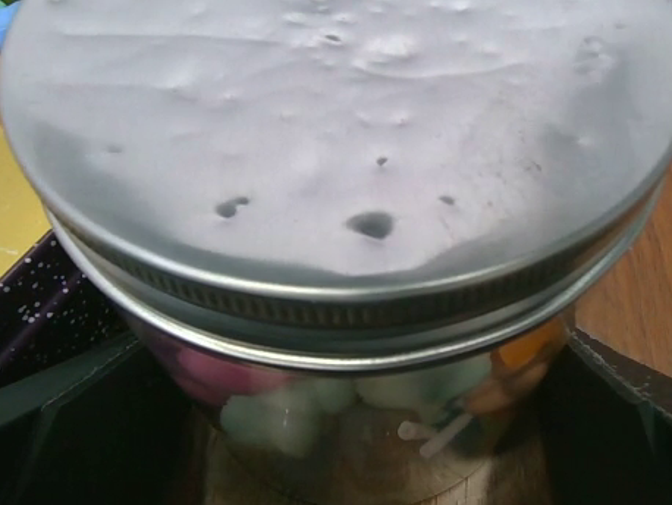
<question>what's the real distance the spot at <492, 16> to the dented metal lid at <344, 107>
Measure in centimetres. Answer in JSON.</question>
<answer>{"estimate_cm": 2.4}</answer>
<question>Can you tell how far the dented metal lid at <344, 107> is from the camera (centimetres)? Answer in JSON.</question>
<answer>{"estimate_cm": 6.1}</answer>
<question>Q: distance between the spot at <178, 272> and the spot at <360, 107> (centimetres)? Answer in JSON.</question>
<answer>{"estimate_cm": 2.5}</answer>
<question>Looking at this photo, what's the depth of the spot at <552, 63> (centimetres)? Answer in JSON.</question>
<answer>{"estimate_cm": 6.2}</answer>
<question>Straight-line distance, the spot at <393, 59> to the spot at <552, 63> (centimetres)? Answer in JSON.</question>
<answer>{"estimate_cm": 1.8}</answer>
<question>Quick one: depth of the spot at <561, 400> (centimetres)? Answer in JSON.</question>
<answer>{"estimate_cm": 11.6}</answer>
